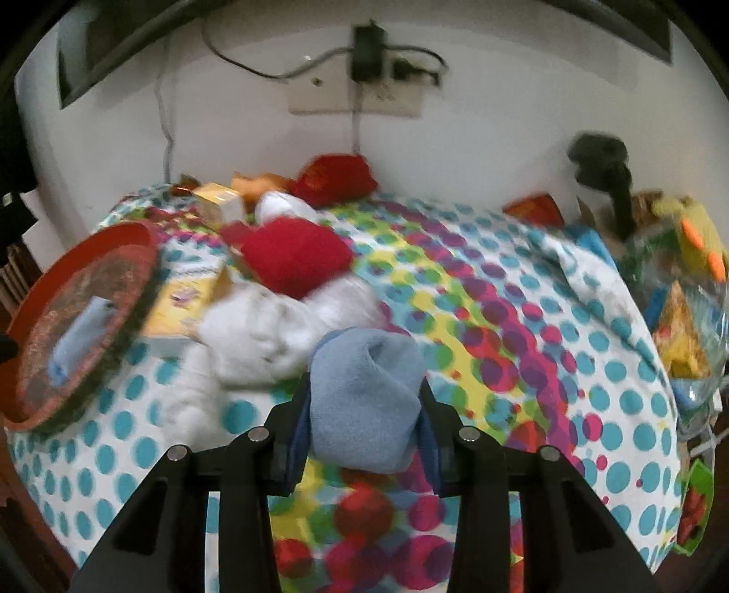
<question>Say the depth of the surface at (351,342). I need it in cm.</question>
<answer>10 cm.</answer>
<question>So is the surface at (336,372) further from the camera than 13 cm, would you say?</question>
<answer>No.</answer>
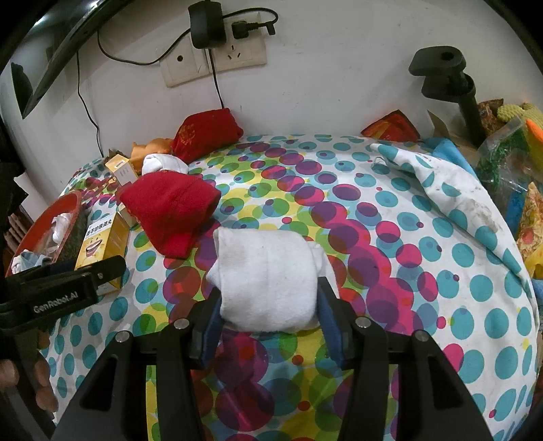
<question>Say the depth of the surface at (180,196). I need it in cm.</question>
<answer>15 cm.</answer>
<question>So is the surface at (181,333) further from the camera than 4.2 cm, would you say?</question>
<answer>Yes.</answer>
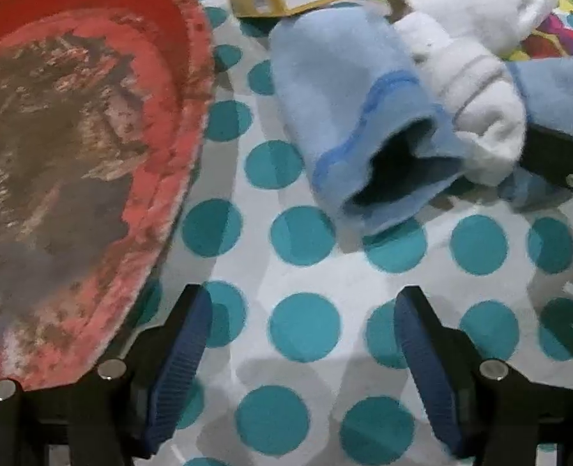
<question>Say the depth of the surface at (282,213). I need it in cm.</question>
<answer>15 cm.</answer>
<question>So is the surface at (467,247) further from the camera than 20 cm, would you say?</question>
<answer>No.</answer>
